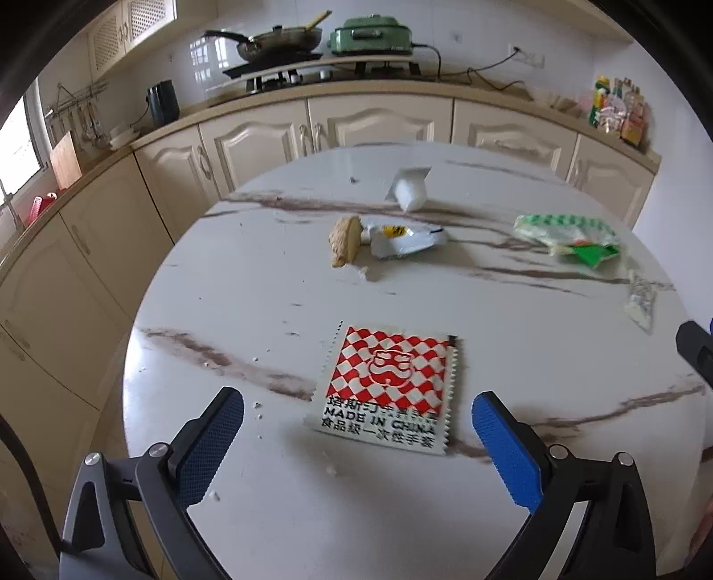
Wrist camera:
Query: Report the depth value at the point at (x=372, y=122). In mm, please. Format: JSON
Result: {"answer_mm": 718}
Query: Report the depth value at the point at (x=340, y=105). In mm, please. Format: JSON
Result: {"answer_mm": 686}
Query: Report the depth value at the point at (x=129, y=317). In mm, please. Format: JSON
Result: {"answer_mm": 961}
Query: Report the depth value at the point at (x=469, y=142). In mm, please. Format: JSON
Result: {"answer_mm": 714}
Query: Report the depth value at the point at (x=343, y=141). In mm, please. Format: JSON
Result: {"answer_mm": 778}
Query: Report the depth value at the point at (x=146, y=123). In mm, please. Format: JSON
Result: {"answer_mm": 951}
